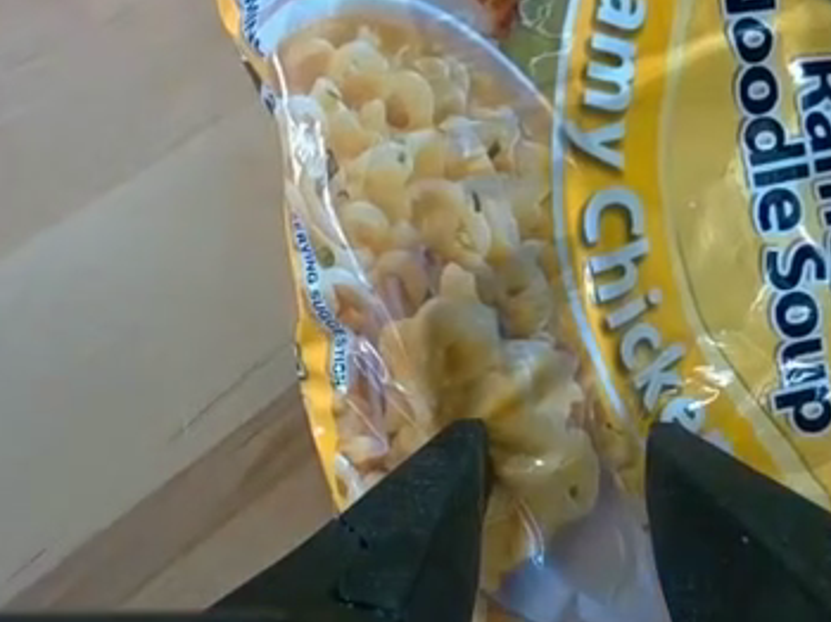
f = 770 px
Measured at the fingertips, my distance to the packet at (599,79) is 0.051 m.
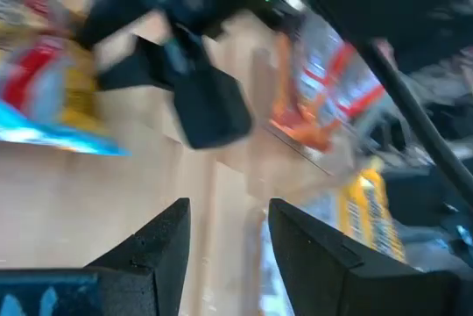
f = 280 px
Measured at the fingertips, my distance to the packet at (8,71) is 0.140 m.
